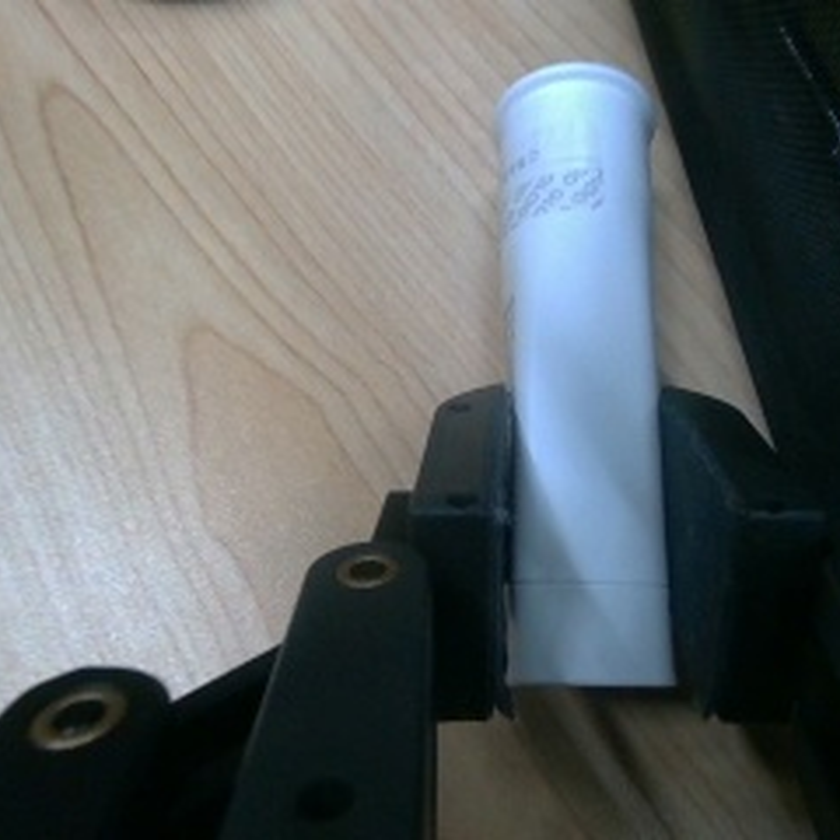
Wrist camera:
Prompt: How long is the white cylindrical tube @ [575, 117] at its longest point (mm)? Use a full sentence.
Response: The estimate for the length of the white cylindrical tube @ [575, 117] is 82 mm.

Prompt: To pick up the white cylindrical tube @ [575, 117], how wide is it across (mm)? Use a full sentence.
Response: The white cylindrical tube @ [575, 117] is roughly 18 mm across.

Prompt: Give the depth of the white cylindrical tube @ [575, 117] relative to the camera. I need it in mm. Use a full sentence.
Response: The estimated depth of the white cylindrical tube @ [575, 117] from the camera is 103 mm.

